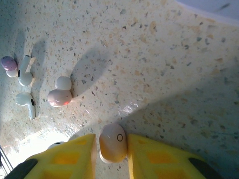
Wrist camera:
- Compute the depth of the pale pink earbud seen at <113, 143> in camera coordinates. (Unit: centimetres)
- Approx. 8.8 cm
